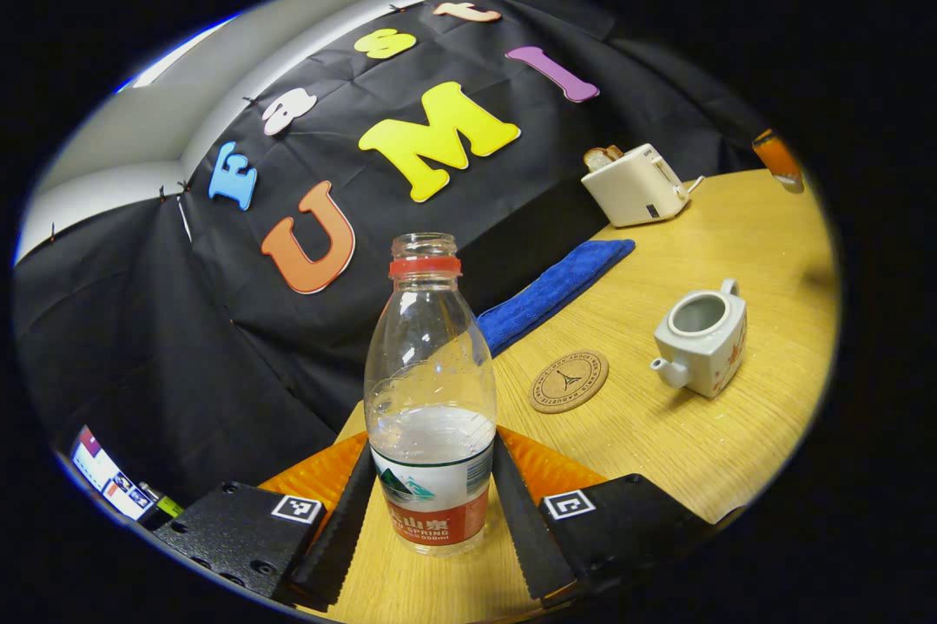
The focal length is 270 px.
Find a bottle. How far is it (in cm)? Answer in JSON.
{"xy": [427, 367], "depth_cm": 9.0}
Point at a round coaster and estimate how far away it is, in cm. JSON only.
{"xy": [570, 380], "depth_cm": 25.0}
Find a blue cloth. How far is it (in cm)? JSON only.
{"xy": [570, 276], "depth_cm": 46.8}
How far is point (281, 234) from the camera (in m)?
0.680
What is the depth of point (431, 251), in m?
0.095
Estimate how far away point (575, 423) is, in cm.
19.8
